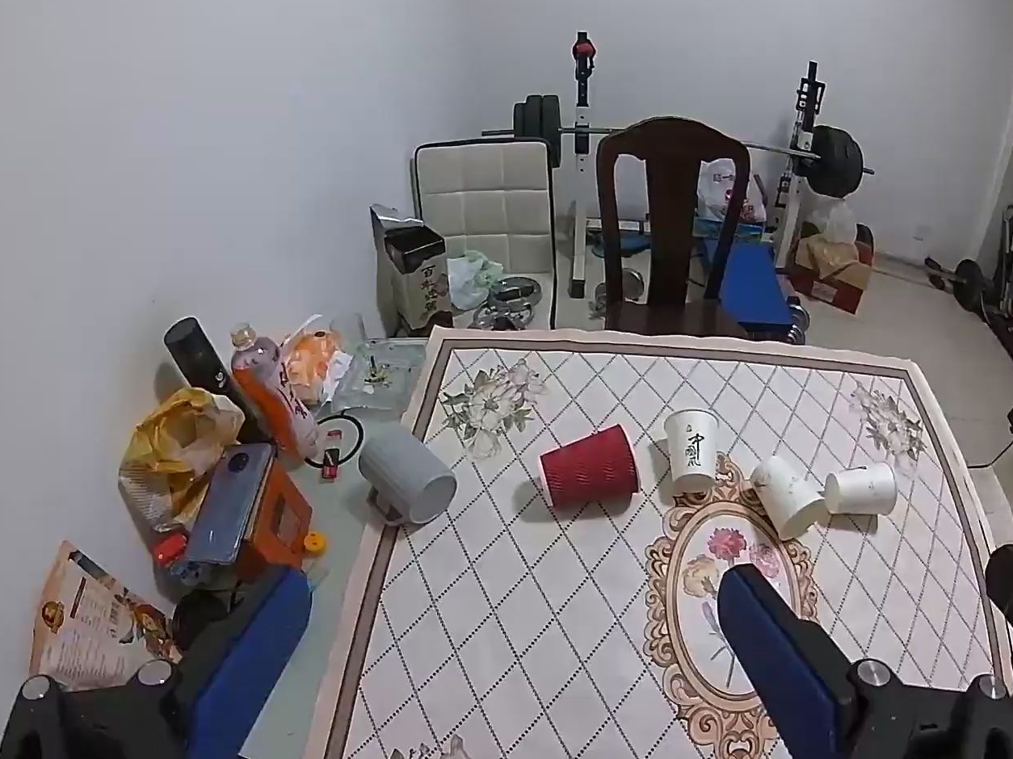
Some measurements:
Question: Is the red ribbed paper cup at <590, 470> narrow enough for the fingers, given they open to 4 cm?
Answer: Nope

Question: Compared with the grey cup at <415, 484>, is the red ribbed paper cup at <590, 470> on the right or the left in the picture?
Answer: Right

